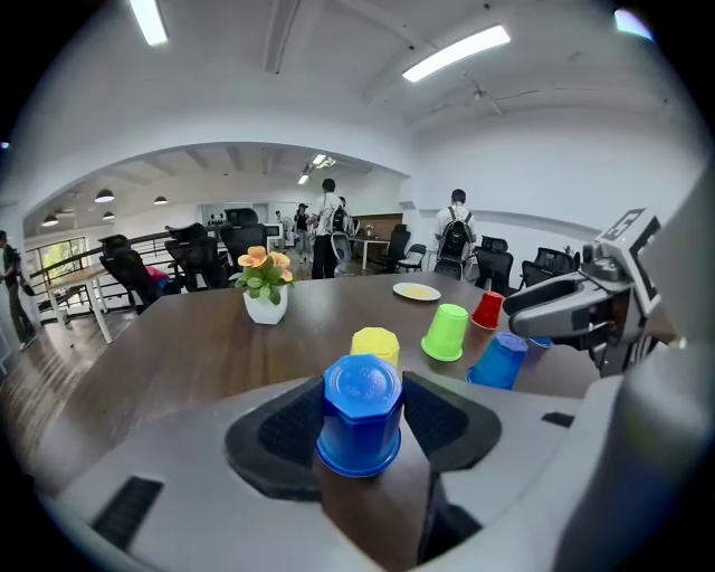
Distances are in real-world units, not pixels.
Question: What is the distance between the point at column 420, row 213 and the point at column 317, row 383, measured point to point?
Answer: 3.50 m

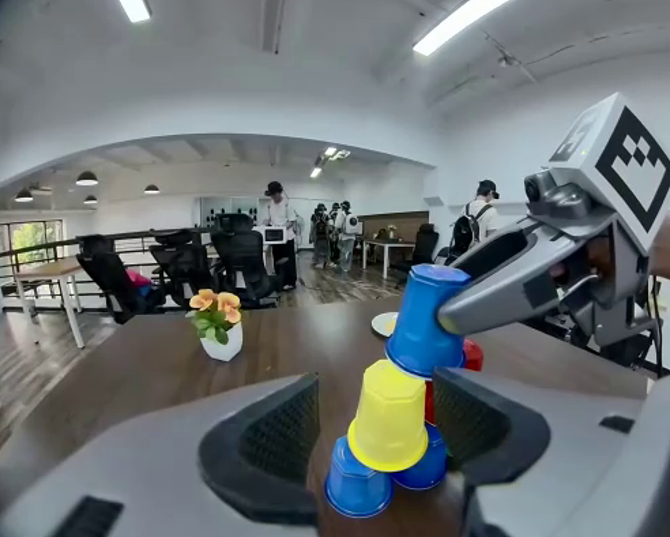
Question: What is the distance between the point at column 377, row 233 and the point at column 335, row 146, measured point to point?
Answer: 2.59 m

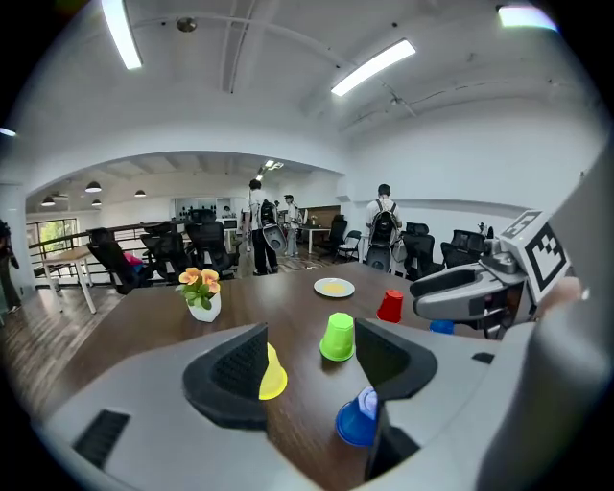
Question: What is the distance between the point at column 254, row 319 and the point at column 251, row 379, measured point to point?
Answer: 0.33 m

